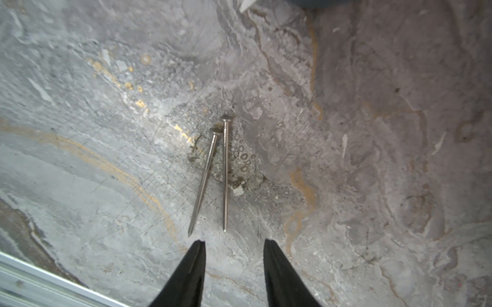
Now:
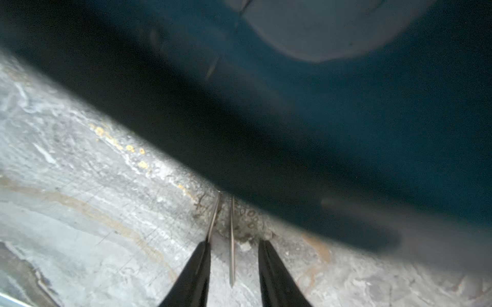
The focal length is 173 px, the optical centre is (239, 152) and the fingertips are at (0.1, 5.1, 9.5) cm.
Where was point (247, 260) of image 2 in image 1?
[240, 205]
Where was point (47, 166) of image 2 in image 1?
[42, 104]
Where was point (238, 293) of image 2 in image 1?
[230, 240]
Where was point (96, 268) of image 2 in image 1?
[92, 217]
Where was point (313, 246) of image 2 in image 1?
[300, 190]
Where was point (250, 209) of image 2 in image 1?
[244, 152]
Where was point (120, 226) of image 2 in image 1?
[117, 171]
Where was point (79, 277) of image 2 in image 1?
[75, 228]
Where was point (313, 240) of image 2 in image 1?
[300, 184]
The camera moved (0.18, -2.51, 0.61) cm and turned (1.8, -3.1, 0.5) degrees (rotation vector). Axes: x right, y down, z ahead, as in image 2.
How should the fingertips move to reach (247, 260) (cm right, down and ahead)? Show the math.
Match in image 1: (240, 205)
Lens distortion: small
With the camera's turn undone = (240, 205) rotated by (-1.8, 3.1, -0.5) degrees = (250, 211)
Disparity in y = 211 − 260 = -49 px
Pixels from centre = 211 − 152 = 59 px
Depth = (focal length × move down − pixels from centre × move ahead) / disparity = (173 × (-2.51) − 59 × 0.61) / (-49) = (-434.23 − 35.99) / (-49) = -470.22 / (-49) = 9.6 cm
Right of the camera ≈ 0.5 cm
Down from the camera ≈ 5.6 cm
From the fingertips = (right, down, depth) − fingertips = (0.5, 5.6, 9.6) − (0.1, 5.1, 9.5) = (0.4, 0.5, 0.1) cm
Between the fingers? yes
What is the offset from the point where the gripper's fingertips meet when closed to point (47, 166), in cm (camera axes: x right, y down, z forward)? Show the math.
Match in image 1: (42, 104)
Lens distortion: small
With the camera's turn undone = (42, 104) rotated by (-1.8, 3.1, -0.5) degrees = (63, 114)
Disparity in y = 114 − 166 = -52 px
Pixels from centre = 114 − 152 = -38 px
Depth = (focal length × move down − pixels from centre × move ahead) / disparity = (173 × (-2.51) − (-38) × 0.61) / (-52) = (-434.23 − (-23.18)) / (-52) = -411.05 / (-52) = 7.9 cm
Right of the camera = (x − centre x) × depth / focal length = (47 − 239) × 7.9 / 173 = -8.8 cm
Down from the camera = (y − centre y) × depth / focal length = (166 − 152) × 7.9 / 173 = 0.6 cm
From the fingertips = (right, down, depth) − fingertips = (-8.8, 0.6, 7.9) − (0.1, 5.1, 9.5) = (-8.9, -4.5, -1.6) cm
Between the fingers? no
